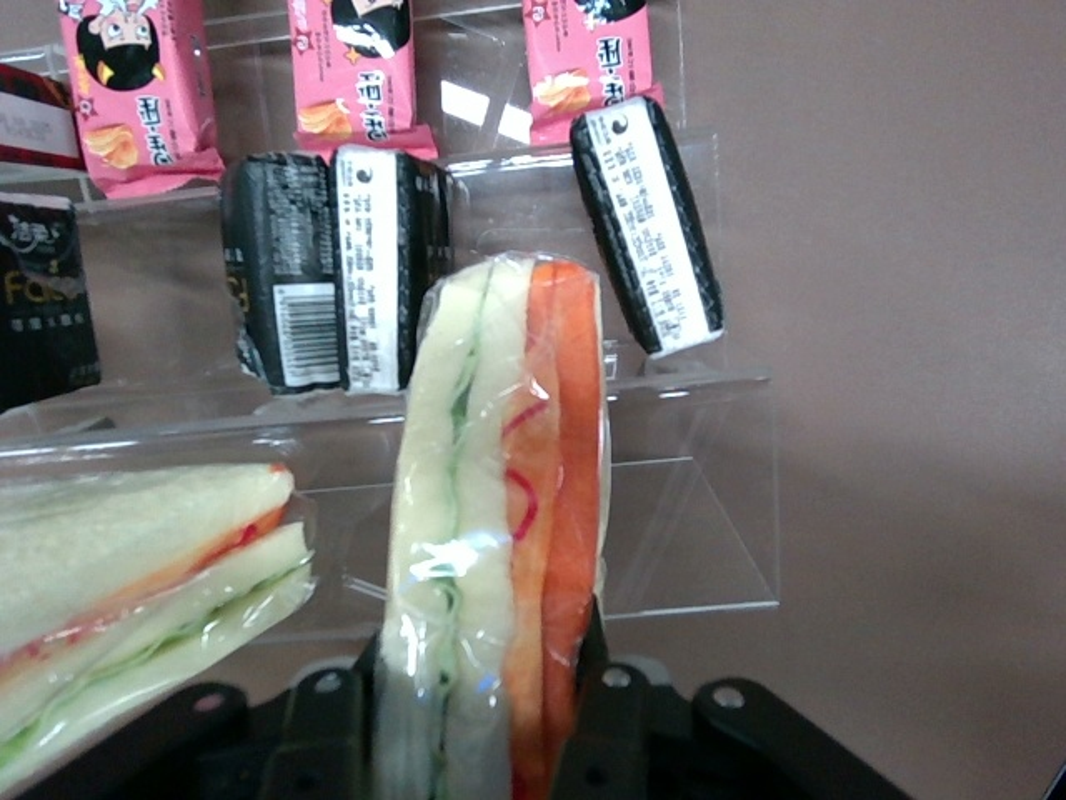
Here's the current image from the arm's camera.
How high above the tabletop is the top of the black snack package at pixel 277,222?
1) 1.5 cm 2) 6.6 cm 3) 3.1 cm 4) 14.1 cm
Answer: 4
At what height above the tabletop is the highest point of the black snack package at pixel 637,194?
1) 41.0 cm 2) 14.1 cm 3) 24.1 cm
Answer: 2
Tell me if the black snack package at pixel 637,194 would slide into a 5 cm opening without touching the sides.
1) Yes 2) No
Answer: 1
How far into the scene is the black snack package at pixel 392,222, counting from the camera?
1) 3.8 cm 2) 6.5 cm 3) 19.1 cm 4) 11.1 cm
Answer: 3
